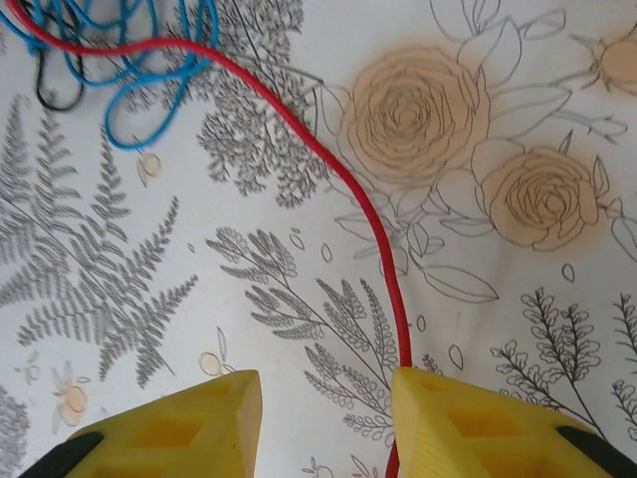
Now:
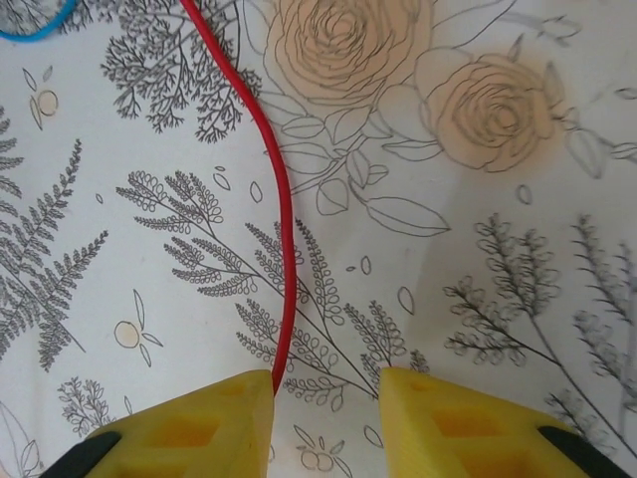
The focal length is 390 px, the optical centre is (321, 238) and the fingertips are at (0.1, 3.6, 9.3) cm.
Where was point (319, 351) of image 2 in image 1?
[376, 393]
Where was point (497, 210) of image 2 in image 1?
[542, 285]
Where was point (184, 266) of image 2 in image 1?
[262, 311]
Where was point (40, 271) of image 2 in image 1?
[140, 304]
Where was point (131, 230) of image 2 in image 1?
[218, 277]
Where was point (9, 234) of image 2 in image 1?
[116, 272]
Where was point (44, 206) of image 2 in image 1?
[145, 251]
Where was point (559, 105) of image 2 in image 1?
[605, 195]
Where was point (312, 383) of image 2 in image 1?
[368, 420]
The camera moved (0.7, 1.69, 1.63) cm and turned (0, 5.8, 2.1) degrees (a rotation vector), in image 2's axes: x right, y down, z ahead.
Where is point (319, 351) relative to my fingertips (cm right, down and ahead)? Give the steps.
Match in image 1: (376, 393)
Lens distortion: small
Corrected for the turn = (376, 393) rotated by (0, -5.8, -2.1) degrees = (342, 390)
Parallax in y = 390 - 351 = 39 px
Pixels from centre = 390 - 238 = 152 px
Depth = (focal length * move down - pixels from centre * move ahead) / parallax = (390 * 1.69 - 152 * 1.63) / 39 = (659.1 - 247.76) / 39 = 411.34 / 39 = 10.5 cm
Right of the camera = (x - centre x) * depth / focal length = (319 - 321) * 10.5 / 390 = -0.1 cm
Down from the camera = (y - centre y) * depth / focal length = (351 - 238) * 10.5 / 390 = 3.0 cm
From the fingertips = (right, down, depth) - fingertips = (-0.1, 3.0, 10.5) - (0.1, 3.6, 9.3) = (-0.2, -0.6, 1.2) cm
Between the fingers? maybe
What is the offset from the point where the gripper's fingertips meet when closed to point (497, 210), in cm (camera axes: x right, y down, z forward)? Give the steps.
Match in image 1: (542, 285)
Lens distortion: small
Corrected for the turn = (542, 285) rotated by (0, -5.8, -2.1) degrees = (494, 276)
Parallax in y = 276 - 210 = 66 px
Pixels from centre = 276 - 238 = 38 px
Depth = (focal length * move down - pixels from centre * move ahead) / parallax = (390 * 1.69 - 38 * 1.63) / 66 = (659.1 - 61.94) / 66 = 597.16 / 66 = 9.0 cm
Right of the camera = (x - centre x) * depth / focal length = (497 - 321) * 9.0 / 390 = 4.1 cm
Down from the camera = (y - centre y) * depth / focal length = (210 - 238) * 9.0 / 390 = -0.6 cm
From the fingertips = (right, down, depth) - fingertips = (4.1, -0.6, 9.0) - (0.1, 3.6, 9.3) = (4.0, -4.2, -0.3) cm
Between the fingers? no
